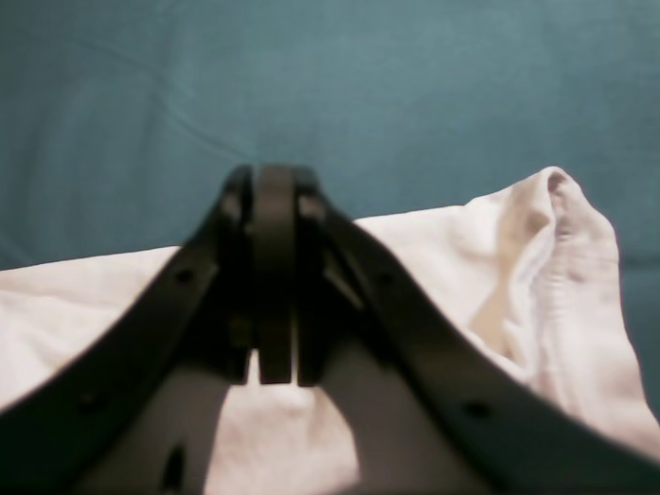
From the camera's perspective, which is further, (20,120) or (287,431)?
(20,120)

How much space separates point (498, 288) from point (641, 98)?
0.152 m

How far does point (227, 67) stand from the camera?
34.6 centimetres

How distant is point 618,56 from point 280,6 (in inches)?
8.82

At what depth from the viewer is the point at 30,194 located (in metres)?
0.306

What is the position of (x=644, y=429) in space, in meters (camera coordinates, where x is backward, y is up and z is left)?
(-0.225, -0.073, -0.126)

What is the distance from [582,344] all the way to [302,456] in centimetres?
13.1

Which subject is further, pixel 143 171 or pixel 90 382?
pixel 143 171

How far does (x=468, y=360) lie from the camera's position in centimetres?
6.8

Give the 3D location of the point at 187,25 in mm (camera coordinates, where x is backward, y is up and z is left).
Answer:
(-366, 164, 105)

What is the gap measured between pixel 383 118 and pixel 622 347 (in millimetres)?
172

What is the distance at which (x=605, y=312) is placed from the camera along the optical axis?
0.246 meters

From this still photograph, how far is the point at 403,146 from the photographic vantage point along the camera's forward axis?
0.306 m

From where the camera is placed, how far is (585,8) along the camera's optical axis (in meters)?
0.341

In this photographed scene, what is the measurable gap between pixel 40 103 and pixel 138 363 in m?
0.348

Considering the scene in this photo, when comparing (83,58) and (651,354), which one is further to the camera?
(83,58)

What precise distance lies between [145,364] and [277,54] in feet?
1.055

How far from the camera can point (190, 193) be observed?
0.302m

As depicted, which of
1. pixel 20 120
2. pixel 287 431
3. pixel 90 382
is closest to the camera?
pixel 90 382

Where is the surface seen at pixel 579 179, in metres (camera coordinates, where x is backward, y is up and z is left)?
(-0.281, 0.036, -0.129)

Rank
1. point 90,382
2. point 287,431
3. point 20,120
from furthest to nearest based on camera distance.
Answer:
point 20,120 > point 287,431 > point 90,382

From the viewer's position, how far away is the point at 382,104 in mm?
321

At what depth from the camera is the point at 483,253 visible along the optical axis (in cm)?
26.4
